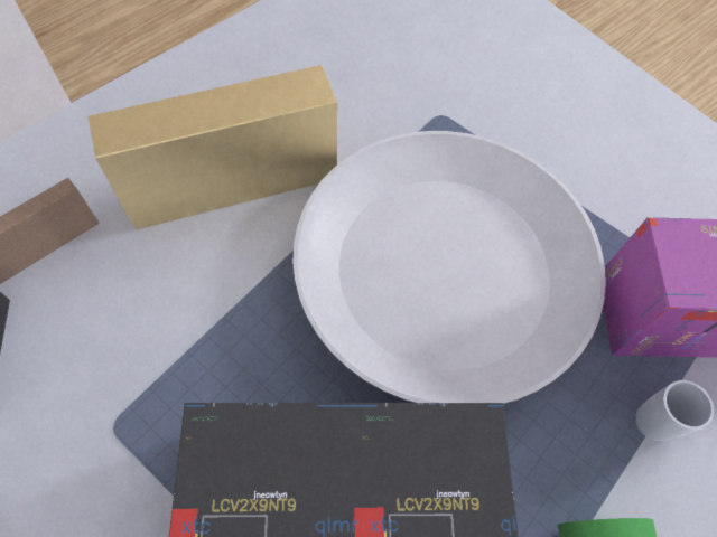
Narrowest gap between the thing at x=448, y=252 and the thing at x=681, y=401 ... 0.05 metres
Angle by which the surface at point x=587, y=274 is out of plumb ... 48°
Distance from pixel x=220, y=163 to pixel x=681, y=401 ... 0.37 metres
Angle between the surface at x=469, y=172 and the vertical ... 59°
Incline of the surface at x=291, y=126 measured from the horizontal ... 90°
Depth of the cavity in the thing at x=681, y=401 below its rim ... 0.04 metres
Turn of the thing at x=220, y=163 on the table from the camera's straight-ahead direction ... 68°
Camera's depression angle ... 63°
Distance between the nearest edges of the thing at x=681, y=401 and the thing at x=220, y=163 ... 0.29 metres
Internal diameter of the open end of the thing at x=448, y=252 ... 0.23 metres
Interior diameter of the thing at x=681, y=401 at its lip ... 0.03 metres
